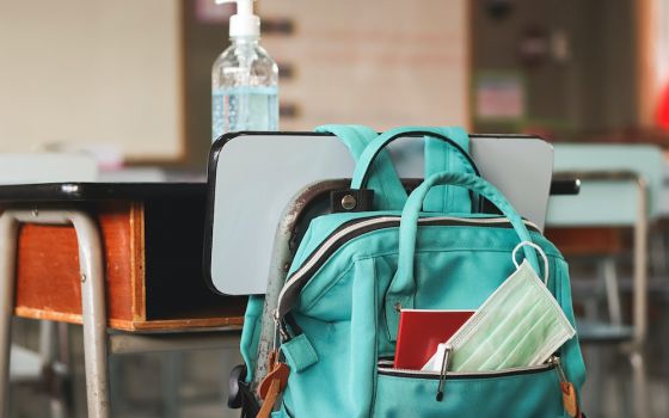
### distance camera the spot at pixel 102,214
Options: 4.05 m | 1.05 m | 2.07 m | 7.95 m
2.07 m

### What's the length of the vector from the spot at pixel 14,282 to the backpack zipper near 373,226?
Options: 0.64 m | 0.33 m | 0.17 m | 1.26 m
0.64 m

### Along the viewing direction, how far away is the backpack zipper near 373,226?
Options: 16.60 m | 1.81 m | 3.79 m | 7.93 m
1.81 m

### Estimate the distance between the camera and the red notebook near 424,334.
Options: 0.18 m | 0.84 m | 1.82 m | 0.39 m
1.82 m

